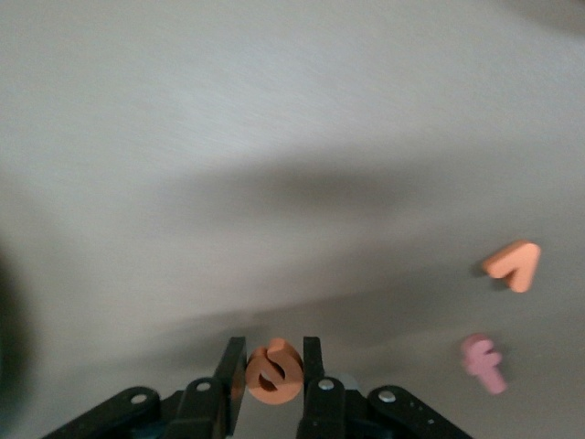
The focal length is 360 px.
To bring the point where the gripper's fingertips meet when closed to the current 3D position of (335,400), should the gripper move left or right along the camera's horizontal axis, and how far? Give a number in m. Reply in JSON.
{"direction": "right", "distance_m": 0.023}

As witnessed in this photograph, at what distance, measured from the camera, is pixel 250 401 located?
0.197 meters

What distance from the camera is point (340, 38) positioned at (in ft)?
0.524

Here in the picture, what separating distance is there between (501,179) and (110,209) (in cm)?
19.4

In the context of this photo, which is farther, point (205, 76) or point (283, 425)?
point (283, 425)

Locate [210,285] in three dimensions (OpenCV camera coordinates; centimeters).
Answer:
(-4.4, 3.2, 18.4)

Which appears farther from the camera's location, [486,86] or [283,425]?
[283,425]

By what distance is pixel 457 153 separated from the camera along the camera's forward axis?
0.169m

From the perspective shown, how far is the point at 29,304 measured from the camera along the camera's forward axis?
18.6 centimetres

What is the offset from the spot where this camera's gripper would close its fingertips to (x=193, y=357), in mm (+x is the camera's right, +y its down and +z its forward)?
(-45, 11, 28)

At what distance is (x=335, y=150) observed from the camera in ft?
0.556

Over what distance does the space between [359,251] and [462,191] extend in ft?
0.190

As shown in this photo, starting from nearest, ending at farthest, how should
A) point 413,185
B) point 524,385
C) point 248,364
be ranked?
point 248,364, point 413,185, point 524,385

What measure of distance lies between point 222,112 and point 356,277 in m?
0.105

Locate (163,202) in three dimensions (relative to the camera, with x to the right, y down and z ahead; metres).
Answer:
(-0.065, -0.010, 0.175)

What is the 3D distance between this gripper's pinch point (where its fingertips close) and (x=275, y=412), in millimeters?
56

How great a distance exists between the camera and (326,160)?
0.171m

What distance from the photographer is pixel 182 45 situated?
0.161 meters

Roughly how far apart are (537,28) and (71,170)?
0.745ft

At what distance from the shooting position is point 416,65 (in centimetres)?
16.2

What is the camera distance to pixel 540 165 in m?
0.170

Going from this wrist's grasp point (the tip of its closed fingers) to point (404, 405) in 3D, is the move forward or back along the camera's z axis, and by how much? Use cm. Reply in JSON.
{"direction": "back", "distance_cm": 6.0}

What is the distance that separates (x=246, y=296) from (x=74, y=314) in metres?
0.093

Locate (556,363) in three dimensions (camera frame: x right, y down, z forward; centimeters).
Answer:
(14.2, 7.6, 19.1)

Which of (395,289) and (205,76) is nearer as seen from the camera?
(205,76)

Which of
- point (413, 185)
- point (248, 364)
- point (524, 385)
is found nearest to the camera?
point (248, 364)

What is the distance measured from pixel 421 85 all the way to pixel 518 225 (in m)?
0.085
